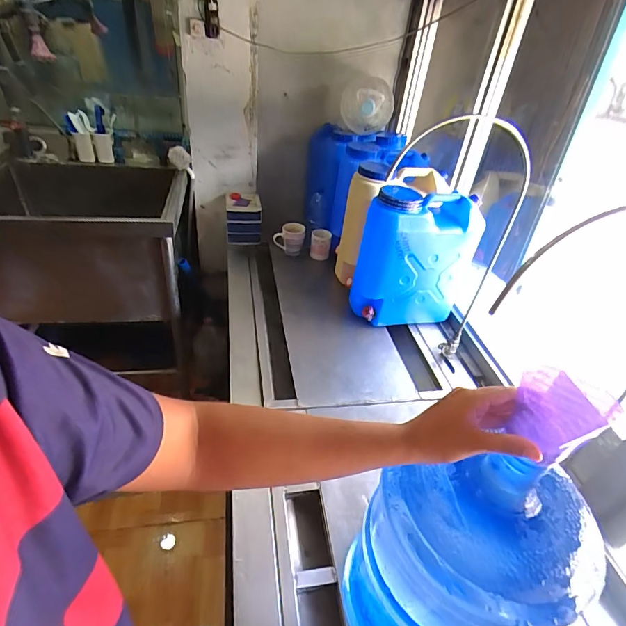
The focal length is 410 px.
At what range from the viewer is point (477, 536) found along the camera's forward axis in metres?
0.431

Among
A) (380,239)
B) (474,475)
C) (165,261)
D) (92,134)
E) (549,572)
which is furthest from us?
(92,134)

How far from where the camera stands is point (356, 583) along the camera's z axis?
2.172 feet

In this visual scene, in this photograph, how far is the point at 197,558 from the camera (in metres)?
1.239

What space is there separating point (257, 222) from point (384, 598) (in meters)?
1.302

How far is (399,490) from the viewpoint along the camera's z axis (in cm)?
48.2

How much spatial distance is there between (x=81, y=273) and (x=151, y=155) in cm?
59.3

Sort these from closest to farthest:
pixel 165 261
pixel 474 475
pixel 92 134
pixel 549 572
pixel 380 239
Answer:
pixel 549 572, pixel 474 475, pixel 380 239, pixel 165 261, pixel 92 134

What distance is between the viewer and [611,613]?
70.9 centimetres

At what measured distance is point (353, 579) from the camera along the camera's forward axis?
0.668 metres

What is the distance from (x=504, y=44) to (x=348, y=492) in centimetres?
120.2

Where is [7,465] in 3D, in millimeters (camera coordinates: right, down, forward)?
(-160, 80, 213)

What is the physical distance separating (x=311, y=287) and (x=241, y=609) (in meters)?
0.984

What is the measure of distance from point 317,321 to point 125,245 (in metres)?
0.633

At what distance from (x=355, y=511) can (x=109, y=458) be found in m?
0.655

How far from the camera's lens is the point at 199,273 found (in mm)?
1721

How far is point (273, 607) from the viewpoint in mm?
678

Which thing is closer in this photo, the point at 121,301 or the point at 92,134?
the point at 121,301

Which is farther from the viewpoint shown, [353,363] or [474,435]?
[353,363]

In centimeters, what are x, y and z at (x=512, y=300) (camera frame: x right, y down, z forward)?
(94.6, -5.8, 192.5)

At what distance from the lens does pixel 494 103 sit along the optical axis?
3.826ft

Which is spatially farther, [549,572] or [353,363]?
[353,363]

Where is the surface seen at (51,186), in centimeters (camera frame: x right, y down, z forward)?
(-99.1, -47.8, 153.4)
